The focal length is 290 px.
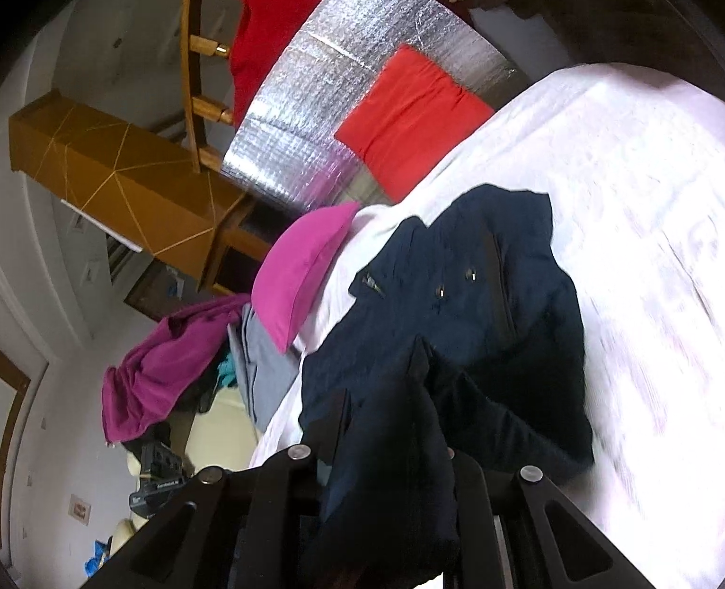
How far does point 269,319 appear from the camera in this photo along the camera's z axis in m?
0.71

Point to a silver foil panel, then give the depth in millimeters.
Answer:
[342, 81], 761 millimeters

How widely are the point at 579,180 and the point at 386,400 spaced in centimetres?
33.8

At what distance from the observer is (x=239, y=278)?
1180mm

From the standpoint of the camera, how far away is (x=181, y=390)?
2.464ft

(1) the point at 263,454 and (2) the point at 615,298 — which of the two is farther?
(1) the point at 263,454

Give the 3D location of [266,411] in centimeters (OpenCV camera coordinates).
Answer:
(-29.2, 34.7, 79.2)

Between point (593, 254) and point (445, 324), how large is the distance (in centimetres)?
16.6

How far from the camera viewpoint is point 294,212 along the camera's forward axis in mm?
1156

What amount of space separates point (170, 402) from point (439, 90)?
1208 millimetres

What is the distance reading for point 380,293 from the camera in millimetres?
465

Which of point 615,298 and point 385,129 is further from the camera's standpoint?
point 385,129

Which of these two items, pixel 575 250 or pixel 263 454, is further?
pixel 263 454

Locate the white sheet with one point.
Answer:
(646, 251)

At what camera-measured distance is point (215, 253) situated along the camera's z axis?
3.494 feet

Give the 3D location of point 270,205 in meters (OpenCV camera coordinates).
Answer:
(-0.380, -0.374, 1.138)

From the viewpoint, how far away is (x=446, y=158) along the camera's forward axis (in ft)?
1.95

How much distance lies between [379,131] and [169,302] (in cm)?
437.4

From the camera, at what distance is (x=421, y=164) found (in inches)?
27.26
